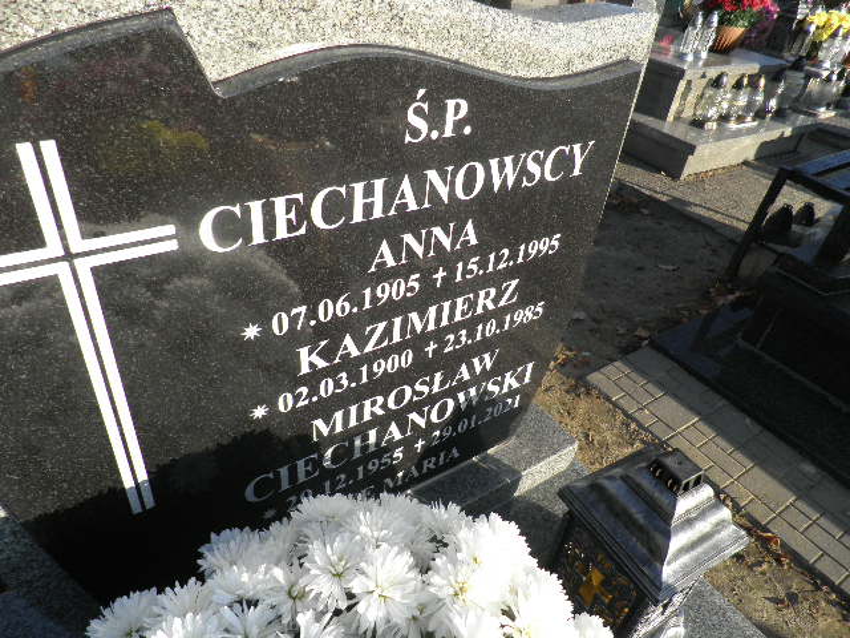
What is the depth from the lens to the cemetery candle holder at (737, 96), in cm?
385.4
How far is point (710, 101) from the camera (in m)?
3.66
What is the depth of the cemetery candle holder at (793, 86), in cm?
419.6
